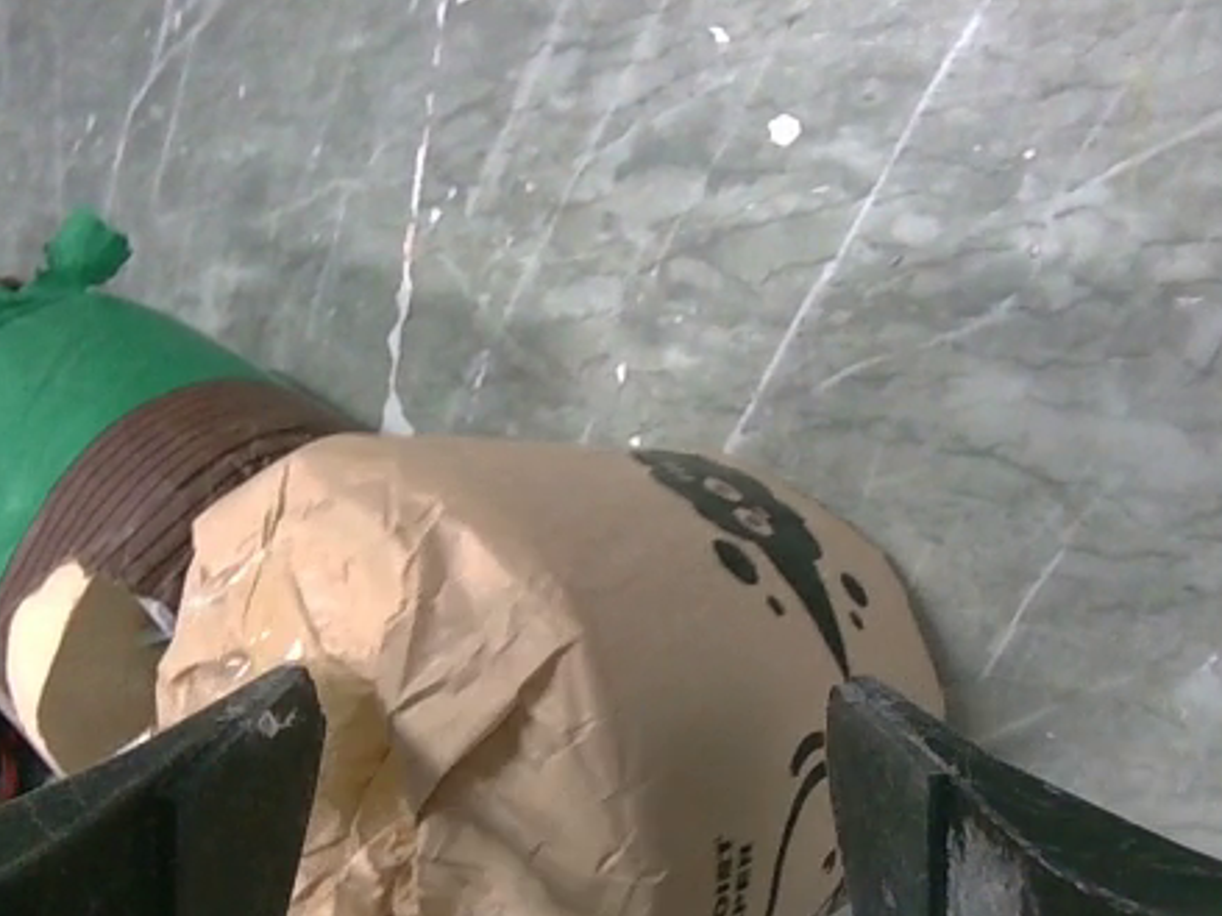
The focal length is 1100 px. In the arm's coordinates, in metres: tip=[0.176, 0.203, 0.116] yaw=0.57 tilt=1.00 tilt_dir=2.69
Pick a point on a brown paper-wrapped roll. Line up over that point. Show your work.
Brown paper-wrapped roll: at (574, 650)
Where the gripper would land: (593, 681)
Gap right in the image ~ 0.002 m
Gap up in the image ~ 0.006 m
Image right, in the arm's axes = (cos(yaw), sin(yaw)) = (cos(0.57), sin(0.57)) = (0.842, 0.540)
Image up, in the arm's axes = (-sin(yaw), cos(yaw)) = (-0.540, 0.842)
Move = gap right * image right + gap up * image up = 0.002 * (0.842, 0.540) + 0.006 * (-0.540, 0.842) = (-0.002, 0.006) m
New position = tip + move = (0.176, 0.203) + (-0.002, 0.006) = (0.174, 0.209) m
Length of the move = sqrt((-0.002)**2 + 0.006**2) = 0.006 m
Already lined up (within 0.02 m)? 0.006 < 0.02, so yes
